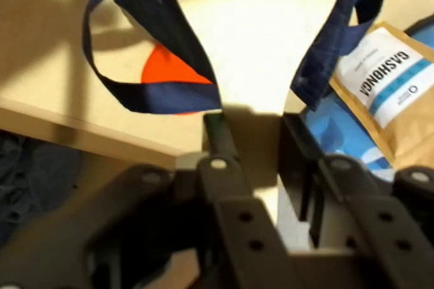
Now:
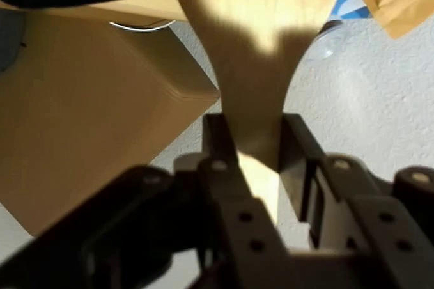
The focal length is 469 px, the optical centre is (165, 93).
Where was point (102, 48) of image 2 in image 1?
hidden
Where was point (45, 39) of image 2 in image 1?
[94, 183]
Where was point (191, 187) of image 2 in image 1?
on the gripper
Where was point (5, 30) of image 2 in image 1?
[62, 171]
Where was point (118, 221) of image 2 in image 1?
on the gripper
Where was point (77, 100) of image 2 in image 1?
hidden
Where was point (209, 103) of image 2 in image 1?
hidden
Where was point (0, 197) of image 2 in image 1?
out of view
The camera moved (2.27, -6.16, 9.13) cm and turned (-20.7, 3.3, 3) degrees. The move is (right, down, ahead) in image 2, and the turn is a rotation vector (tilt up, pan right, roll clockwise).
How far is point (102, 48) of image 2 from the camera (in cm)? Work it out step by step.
Same point in image 1: hidden, so can't triangulate
Depth ~ 84.1 cm
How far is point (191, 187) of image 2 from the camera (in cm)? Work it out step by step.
Same point in image 1: it moves with the camera, so can't triangulate
Depth ~ 12.6 cm
